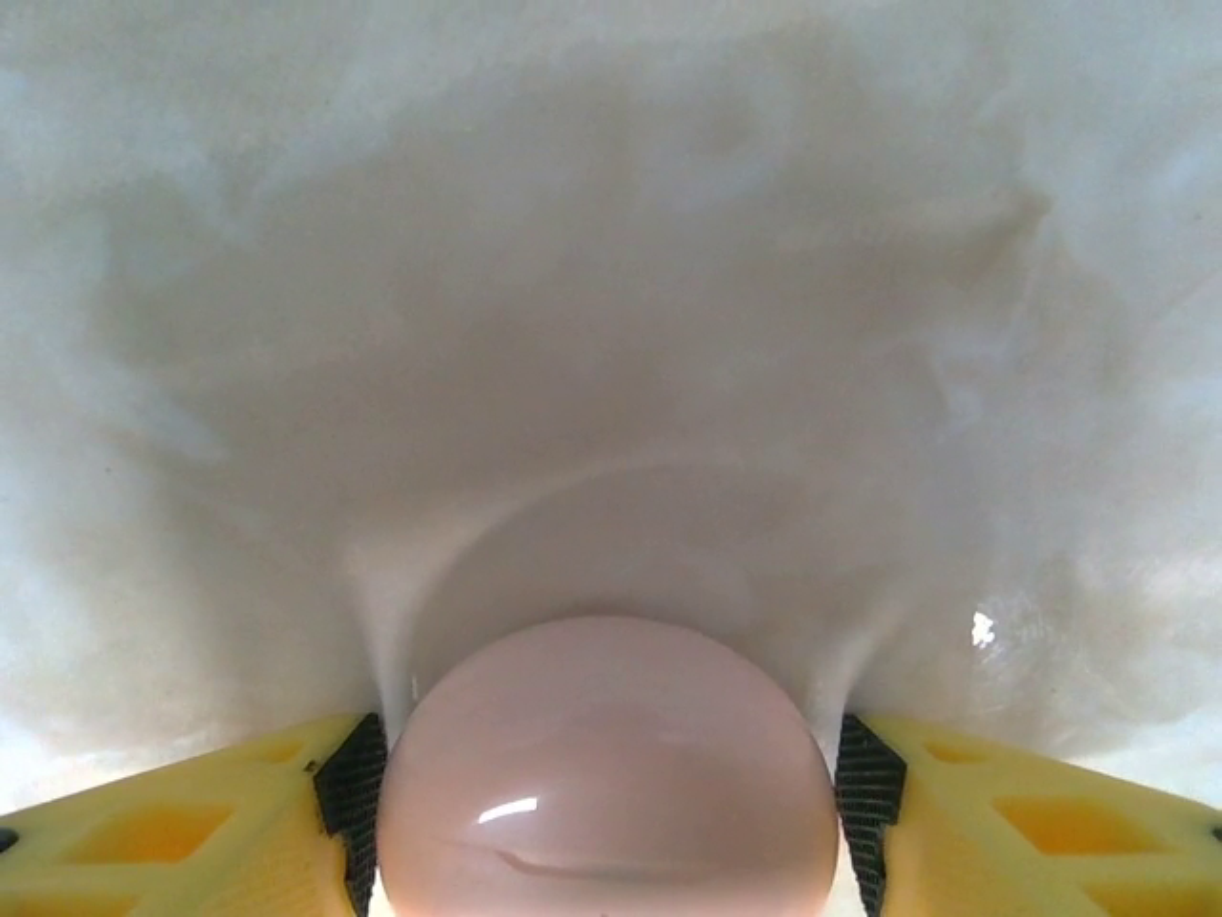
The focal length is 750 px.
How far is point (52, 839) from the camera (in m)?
0.062
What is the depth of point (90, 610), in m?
0.087
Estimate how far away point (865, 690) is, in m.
0.090
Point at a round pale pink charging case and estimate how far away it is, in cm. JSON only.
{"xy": [608, 774], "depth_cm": 7.8}
